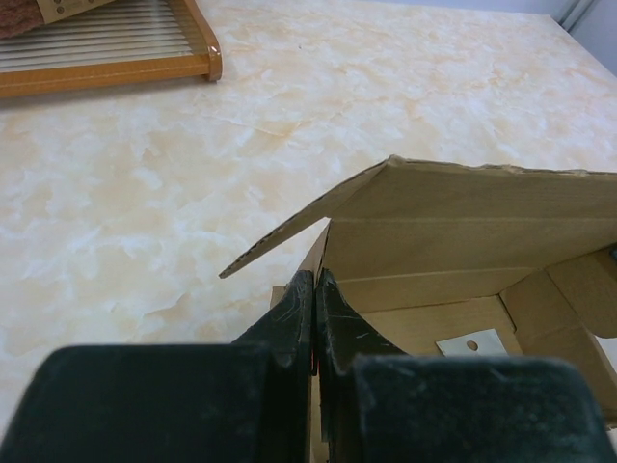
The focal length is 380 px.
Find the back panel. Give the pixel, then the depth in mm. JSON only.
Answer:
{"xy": [463, 206], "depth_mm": 139}

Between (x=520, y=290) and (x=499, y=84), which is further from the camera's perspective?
(x=499, y=84)

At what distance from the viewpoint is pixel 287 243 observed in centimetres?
27.4

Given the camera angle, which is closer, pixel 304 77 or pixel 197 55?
pixel 197 55

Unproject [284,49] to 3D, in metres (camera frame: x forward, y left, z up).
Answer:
(0.410, 0.031, 0.199)

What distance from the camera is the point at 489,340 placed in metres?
0.261

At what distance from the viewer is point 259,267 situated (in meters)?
0.259

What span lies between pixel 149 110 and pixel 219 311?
0.630 feet

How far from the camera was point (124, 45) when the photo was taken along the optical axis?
34.9 centimetres

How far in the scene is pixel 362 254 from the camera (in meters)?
0.167

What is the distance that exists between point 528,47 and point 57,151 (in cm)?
60.8

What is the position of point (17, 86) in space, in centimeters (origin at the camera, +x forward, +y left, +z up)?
(27.4, 21.7, 10.7)

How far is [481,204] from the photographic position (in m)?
0.139

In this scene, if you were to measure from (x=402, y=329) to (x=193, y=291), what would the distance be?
0.459 ft

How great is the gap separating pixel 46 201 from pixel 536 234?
0.977 ft

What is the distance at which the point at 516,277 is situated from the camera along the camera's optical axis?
246mm

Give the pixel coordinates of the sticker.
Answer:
(470, 343)

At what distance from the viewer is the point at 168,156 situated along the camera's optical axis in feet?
0.972

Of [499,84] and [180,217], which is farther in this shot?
[499,84]
